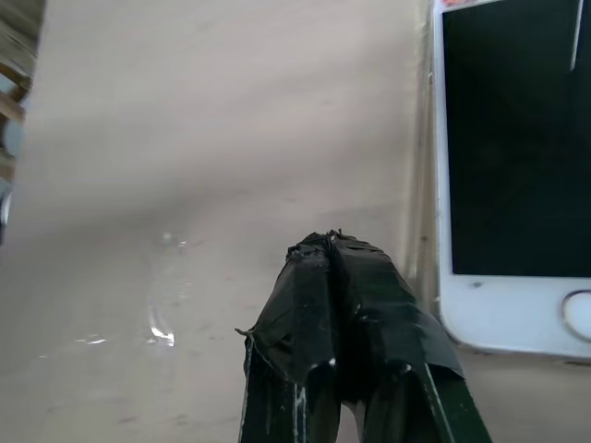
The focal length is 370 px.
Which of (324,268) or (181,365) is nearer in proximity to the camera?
(324,268)

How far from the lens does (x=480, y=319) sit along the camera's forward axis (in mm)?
83

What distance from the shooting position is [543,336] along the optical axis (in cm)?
7.9

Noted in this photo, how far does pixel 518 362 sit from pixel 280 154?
8.9cm

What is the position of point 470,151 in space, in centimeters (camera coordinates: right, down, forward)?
(4.7, -1.8, 9.6)

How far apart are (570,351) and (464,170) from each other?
0.154 feet

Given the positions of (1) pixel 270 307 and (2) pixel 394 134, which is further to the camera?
(2) pixel 394 134

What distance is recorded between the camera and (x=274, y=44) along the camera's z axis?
141 mm

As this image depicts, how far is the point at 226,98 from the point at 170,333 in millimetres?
88

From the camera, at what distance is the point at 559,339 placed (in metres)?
0.08

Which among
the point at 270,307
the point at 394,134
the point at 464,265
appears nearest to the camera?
the point at 270,307

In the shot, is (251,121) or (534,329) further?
(251,121)

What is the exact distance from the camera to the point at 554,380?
0.269 feet

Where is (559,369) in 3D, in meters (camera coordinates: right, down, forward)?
(0.061, 0.034, 0.082)

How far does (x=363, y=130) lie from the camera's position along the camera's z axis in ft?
0.39

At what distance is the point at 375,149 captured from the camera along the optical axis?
0.377 ft

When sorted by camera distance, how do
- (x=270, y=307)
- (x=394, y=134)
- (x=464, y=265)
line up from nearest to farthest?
(x=270, y=307), (x=464, y=265), (x=394, y=134)

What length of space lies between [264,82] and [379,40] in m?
0.04

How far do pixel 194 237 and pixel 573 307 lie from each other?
10.8 centimetres

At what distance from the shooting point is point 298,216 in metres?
0.12

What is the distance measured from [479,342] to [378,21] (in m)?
0.11

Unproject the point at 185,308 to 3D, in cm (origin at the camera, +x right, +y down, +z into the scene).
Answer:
(-3.6, 3.0, 12.2)

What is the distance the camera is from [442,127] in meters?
0.10
